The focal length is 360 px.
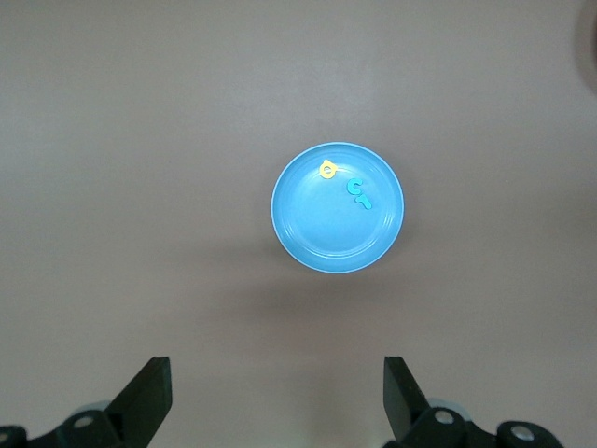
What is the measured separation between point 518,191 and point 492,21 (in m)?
0.248

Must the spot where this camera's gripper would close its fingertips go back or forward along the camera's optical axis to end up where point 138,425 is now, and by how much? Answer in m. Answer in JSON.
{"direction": "back", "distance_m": 0.044}

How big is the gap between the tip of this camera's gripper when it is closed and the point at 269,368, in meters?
0.490

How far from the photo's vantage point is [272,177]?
559 mm

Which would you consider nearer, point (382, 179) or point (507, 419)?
point (382, 179)

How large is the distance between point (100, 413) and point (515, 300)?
62.6cm

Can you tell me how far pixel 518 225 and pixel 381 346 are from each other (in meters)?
0.291

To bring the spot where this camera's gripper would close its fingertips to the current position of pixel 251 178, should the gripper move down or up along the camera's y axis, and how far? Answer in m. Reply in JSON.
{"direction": "up", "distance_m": 0.138}

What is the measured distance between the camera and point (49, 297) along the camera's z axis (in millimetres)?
609

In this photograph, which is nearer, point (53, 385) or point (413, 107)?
point (413, 107)

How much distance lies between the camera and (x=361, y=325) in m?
0.598

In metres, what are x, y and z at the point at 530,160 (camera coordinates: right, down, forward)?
(0.345, -0.102, 0.540)

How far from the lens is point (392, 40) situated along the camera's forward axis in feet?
1.696

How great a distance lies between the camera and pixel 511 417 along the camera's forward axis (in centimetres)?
61.9

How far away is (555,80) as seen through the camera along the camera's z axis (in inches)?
20.40

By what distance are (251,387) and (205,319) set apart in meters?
0.146

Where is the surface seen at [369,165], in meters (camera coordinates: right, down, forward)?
(0.102, -0.093, 0.540)

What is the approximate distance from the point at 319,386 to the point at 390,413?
0.524 metres

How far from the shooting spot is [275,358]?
0.615 meters

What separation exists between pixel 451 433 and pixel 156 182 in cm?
55.6

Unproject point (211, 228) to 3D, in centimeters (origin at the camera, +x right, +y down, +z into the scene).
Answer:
(-14.4, 0.0, 57.7)

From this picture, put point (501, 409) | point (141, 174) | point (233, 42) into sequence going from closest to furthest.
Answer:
point (233, 42) → point (141, 174) → point (501, 409)

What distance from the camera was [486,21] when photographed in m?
0.508

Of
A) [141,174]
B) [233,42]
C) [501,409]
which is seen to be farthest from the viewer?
[501,409]

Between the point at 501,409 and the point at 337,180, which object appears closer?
the point at 337,180

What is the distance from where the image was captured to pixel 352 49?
0.521 meters

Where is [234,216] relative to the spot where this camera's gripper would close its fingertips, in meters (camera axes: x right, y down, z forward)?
(-0.095, -0.081, 0.408)
